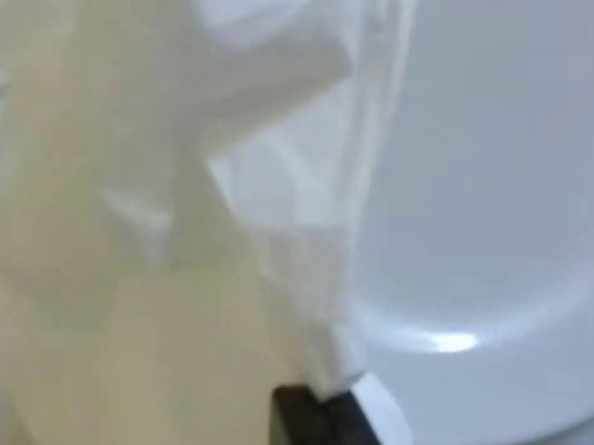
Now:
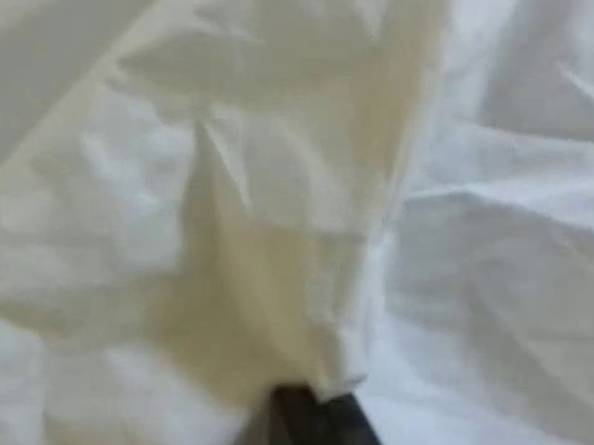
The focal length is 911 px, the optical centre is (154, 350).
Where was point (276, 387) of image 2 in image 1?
moved
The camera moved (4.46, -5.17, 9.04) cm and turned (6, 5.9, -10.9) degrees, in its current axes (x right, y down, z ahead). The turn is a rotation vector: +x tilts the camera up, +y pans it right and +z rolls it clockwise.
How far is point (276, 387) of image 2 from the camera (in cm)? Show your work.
Same point in image 1: it moved, so can't triangulate
Estimated depth ≈ 16.7 cm
